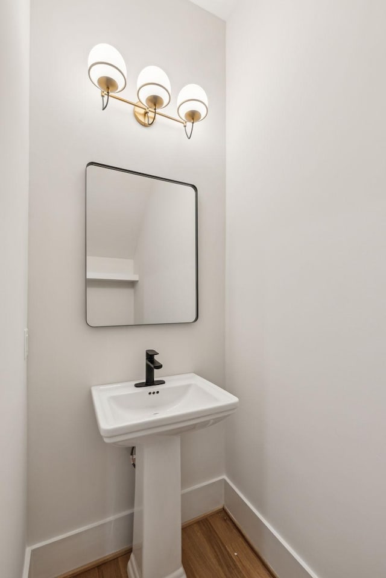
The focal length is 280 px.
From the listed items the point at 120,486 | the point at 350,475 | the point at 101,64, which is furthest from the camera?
the point at 120,486

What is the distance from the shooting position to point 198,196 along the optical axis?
159 centimetres

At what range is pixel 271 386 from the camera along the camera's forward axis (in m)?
1.29

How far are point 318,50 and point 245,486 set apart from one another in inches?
78.7

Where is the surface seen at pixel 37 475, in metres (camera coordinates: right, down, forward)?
(-0.66, 0.79, 1.19)

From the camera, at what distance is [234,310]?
1.58 meters

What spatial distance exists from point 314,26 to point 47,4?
1.13m

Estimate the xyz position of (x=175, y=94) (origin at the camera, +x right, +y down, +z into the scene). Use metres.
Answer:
(-0.09, -1.05, 1.51)

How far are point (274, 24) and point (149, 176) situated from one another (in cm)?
89

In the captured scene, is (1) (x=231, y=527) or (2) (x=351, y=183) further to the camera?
(1) (x=231, y=527)

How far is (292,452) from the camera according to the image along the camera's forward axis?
116cm

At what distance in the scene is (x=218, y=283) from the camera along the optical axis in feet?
5.40

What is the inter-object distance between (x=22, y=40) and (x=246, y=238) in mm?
1185

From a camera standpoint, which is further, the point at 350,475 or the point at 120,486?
the point at 120,486

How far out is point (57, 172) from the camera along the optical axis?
123 cm

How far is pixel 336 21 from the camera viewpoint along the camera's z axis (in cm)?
99

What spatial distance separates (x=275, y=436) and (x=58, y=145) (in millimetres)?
1622

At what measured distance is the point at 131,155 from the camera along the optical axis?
1.40 m

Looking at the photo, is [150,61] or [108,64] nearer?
[108,64]

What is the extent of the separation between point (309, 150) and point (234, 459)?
1592 millimetres

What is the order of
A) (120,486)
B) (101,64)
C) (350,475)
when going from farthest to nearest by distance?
(120,486)
(101,64)
(350,475)

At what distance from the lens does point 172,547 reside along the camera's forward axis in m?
1.15

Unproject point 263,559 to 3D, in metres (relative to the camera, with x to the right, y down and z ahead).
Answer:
(0.33, 1.25, 1.29)
